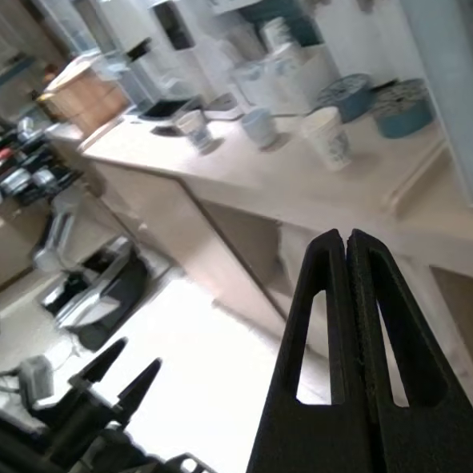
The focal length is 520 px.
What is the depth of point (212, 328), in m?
2.434
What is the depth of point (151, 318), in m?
2.813
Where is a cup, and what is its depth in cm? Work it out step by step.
Pixel: (326, 137)
Edges: (315, 111), (334, 171)
Span in pixels = √((334 - 315)² + (171 - 111)²) = 63 px
Physical span ≈ 11.5 cm
Distance from the camera = focal length × physical span / span in pixels = 520 × 11.5 / 63 = 94.9 cm
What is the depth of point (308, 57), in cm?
122.4
